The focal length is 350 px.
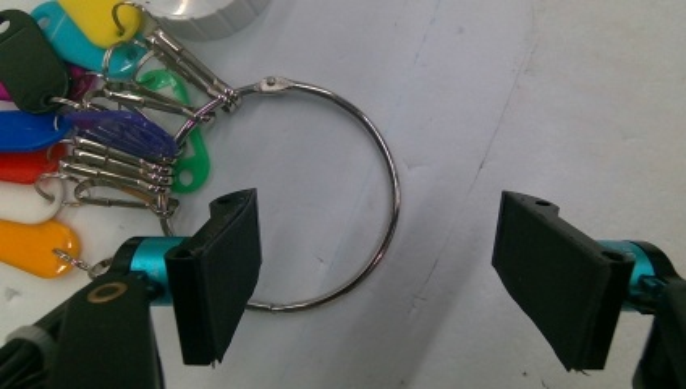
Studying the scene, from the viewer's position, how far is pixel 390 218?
12.8 centimetres

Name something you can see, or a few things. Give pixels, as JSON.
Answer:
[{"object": "large metal ring", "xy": [381, 174]}]

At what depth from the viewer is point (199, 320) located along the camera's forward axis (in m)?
0.07

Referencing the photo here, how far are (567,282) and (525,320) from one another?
68 mm

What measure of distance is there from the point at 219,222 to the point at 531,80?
0.12m

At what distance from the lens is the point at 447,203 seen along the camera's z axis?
12.6 centimetres

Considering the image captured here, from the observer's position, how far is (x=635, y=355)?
0.392ft

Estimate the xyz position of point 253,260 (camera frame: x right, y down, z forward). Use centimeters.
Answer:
(-2.3, 1.7, 9.0)

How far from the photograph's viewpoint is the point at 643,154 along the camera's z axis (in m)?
0.12

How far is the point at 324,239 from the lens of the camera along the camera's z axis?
0.425 ft

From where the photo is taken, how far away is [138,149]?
0.396ft

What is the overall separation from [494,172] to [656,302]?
69 mm

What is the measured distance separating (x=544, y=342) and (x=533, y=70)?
97 millimetres

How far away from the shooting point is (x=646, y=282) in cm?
6.5

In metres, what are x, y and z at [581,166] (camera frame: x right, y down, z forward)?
(0.085, -0.010, 0.123)
